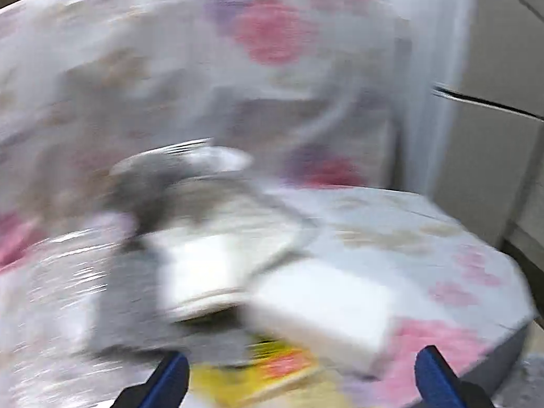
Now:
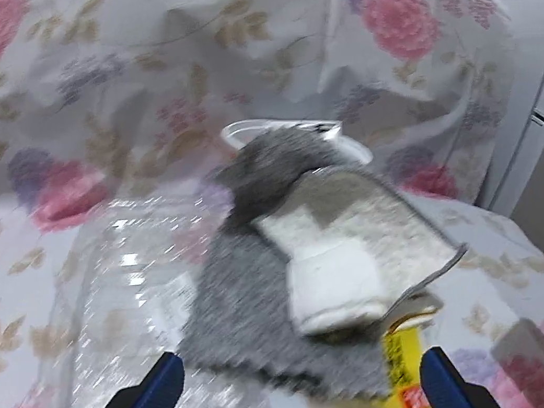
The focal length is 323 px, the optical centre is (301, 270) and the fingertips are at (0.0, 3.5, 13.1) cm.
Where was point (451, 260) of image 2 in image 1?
[300, 239]
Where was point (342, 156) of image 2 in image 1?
[195, 168]
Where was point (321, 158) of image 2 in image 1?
[176, 173]
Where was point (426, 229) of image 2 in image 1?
[282, 216]
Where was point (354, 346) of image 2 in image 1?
[223, 327]
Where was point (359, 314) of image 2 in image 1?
[216, 298]
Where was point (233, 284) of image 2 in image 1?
[119, 289]
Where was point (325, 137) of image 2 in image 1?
[184, 155]
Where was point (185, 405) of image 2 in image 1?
[88, 388]
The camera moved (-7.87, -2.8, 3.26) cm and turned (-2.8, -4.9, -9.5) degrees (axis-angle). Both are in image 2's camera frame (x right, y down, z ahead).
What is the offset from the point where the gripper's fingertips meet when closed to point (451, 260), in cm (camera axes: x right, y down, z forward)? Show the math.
Same point in image 1: (300, 239)
Lens distortion: too large to triangulate
Depth by eye ≈ 21.4 cm
Right of the camera ≈ 10.8 cm
Down from the camera ≈ -0.7 cm
From the fingertips = (right, down, depth) - fingertips = (10.8, -0.7, 21.4) - (0.0, 3.5, 13.1) = (10.8, -4.2, 8.3) cm
Between the fingers? no
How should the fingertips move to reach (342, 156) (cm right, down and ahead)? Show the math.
Same point in image 1: (195, 168)
Lens distortion: too large to triangulate
Depth by eye ≈ 22.7 cm
Right of the camera ≈ 3.0 cm
Down from the camera ≈ -8.4 cm
From the fingertips = (right, down, depth) - fingertips = (3.0, -8.4, 22.7) - (0.0, 3.5, 13.1) = (3.0, -11.9, 9.6) cm
Between the fingers? no
